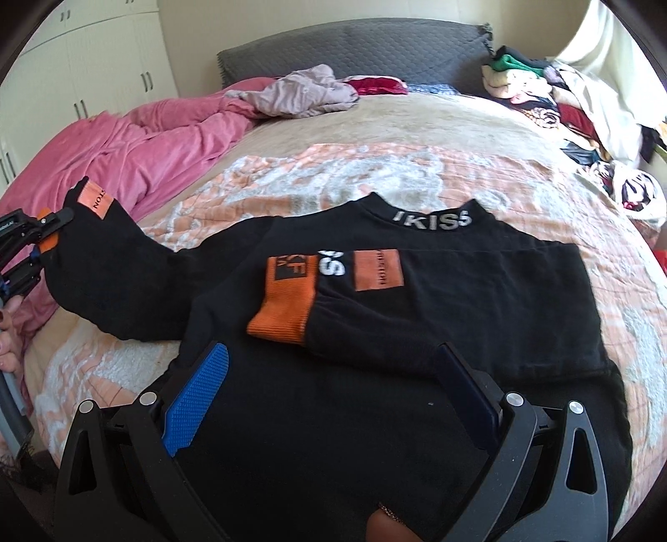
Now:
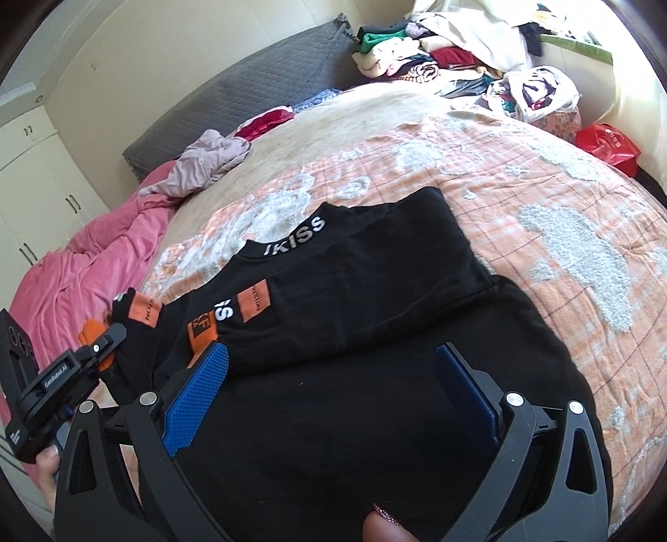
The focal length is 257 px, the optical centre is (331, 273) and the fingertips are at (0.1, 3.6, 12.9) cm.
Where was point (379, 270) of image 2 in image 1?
[525, 305]
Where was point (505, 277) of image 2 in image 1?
[616, 365]
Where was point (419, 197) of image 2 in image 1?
[570, 251]
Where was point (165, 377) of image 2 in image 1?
[208, 312]
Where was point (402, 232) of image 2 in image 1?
[550, 276]
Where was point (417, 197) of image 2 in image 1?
[569, 250]
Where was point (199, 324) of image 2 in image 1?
[288, 266]
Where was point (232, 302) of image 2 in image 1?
[346, 257]
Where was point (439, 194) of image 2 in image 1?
[581, 257]
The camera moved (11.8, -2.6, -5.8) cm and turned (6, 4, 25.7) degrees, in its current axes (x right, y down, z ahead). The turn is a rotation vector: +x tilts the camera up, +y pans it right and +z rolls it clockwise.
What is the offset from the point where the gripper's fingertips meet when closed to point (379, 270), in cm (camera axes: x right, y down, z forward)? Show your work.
Match in image 1: (525, 305)
Lens distortion: too large to triangulate
Depth ≈ 25.3 cm
Right of the camera = (x − centre x) × depth / focal length = (379 − 331) × 25.3 / 257 = 4.7 cm
Down from the camera = (y − centre y) × depth / focal length = (270 − 273) × 25.3 / 257 = -0.3 cm
Offset = (right, down, depth) − fingertips = (4.7, -0.3, 25.3) − (0.1, 3.6, 12.9) = (4.6, -3.9, 12.4) cm
If I closed now, would that point be between the fingertips? no
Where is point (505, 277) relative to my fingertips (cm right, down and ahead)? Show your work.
Match in image 1: (616, 365)
Lens distortion: too large to triangulate
Depth ≈ 17.4 cm
Right of the camera ≈ 14.2 cm
Down from the camera ≈ 0.3 cm
Offset = (right, down, depth) − fingertips = (14.2, 0.3, 17.4) − (0.1, 3.6, 12.9) = (14.1, -3.3, 4.5) cm
If I closed now, would that point be between the fingertips? no
